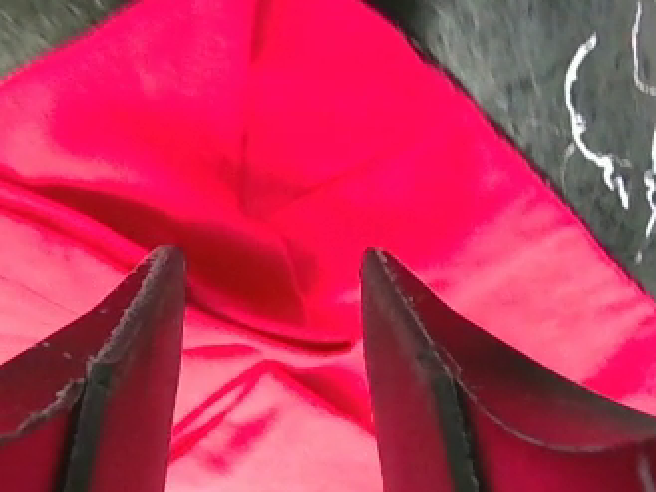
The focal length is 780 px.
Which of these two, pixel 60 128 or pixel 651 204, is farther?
pixel 651 204

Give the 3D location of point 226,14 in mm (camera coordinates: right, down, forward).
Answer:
(-20, -46, 149)

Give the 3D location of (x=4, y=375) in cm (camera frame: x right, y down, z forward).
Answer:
(-3.7, 1.5, 8.8)

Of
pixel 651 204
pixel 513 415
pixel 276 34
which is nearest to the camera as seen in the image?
pixel 513 415

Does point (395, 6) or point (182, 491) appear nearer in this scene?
point (395, 6)

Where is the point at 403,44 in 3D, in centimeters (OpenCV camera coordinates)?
(1.5, -4.1, 15.6)

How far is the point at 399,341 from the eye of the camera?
0.11 meters

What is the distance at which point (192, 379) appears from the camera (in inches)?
7.27

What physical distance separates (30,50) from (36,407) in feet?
0.34

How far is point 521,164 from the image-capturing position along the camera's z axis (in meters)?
0.17

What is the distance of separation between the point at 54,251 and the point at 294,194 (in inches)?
2.10

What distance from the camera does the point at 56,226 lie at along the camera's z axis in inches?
6.44

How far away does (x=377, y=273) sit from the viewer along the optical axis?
0.437ft

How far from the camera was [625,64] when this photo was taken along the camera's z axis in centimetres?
16.6

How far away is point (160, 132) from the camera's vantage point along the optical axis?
0.16 meters

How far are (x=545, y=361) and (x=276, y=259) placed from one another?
69mm

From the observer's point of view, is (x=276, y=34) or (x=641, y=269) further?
(x=641, y=269)

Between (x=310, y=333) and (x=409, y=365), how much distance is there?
8.3cm

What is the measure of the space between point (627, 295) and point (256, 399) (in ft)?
0.29

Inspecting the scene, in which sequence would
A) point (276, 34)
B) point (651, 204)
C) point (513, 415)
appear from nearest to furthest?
point (513, 415)
point (276, 34)
point (651, 204)

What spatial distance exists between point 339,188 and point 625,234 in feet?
0.22

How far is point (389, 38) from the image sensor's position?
15.5cm

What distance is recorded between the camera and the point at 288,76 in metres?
0.16
